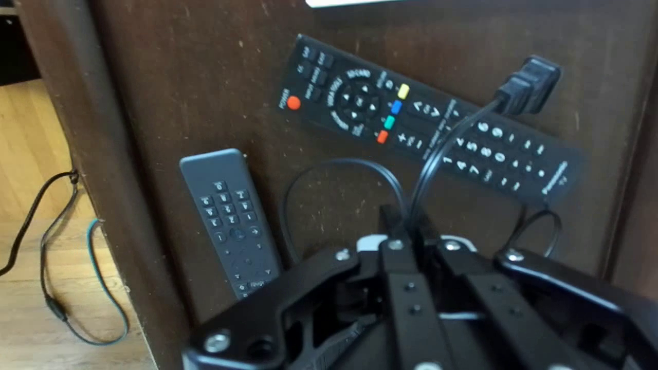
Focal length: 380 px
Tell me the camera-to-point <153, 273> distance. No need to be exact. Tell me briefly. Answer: 31 cm from the camera.
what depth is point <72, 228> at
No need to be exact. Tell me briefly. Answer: The camera is 114 cm from point <72, 228>.
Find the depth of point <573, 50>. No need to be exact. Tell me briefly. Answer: 25 cm from the camera.
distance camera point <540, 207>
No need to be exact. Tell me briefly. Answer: Close to 27 cm.
